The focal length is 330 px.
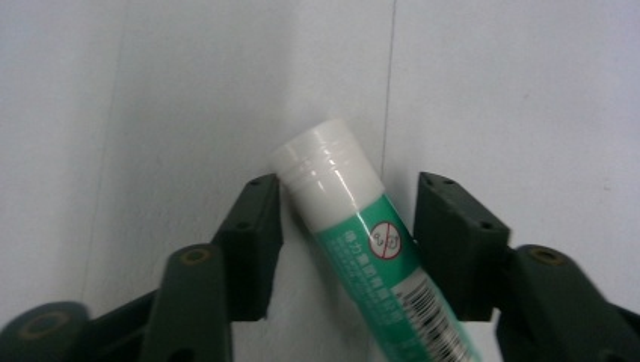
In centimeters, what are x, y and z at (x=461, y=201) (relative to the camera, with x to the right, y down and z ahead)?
(3.2, 0.5, 7.4)

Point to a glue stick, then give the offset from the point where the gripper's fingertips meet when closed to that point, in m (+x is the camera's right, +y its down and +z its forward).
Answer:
(363, 233), offset (0.003, 0.008, -0.025)

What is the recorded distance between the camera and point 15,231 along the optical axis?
0.334 ft

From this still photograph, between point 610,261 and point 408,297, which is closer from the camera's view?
point 408,297

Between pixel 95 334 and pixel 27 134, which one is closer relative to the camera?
pixel 95 334

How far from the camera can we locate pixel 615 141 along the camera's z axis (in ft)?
0.406

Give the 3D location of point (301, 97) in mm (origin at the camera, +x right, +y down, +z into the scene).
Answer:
(-6, -29, 113)

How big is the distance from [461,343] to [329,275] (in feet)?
0.141

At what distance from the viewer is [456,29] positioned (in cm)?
12.0

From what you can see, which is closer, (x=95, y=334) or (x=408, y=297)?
(x=95, y=334)

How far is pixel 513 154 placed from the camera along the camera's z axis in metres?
0.119

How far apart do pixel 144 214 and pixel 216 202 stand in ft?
0.076

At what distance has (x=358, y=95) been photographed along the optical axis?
0.115 metres

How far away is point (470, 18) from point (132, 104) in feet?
0.404

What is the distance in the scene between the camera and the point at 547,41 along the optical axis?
0.123 meters

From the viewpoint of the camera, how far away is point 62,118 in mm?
105

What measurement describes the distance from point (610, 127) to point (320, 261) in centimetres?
12.1

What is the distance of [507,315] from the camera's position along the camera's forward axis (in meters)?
0.062
